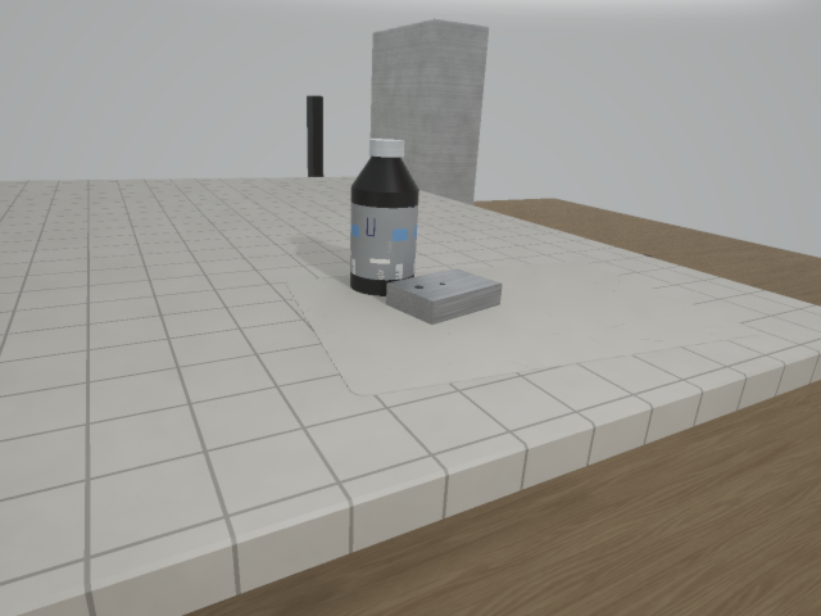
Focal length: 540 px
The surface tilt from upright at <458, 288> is 88°.
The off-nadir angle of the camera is 70°.
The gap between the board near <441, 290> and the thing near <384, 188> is 12 mm.
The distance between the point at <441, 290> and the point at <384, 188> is 98 mm.
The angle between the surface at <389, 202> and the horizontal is 90°.
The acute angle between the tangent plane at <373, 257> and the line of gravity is 0°.
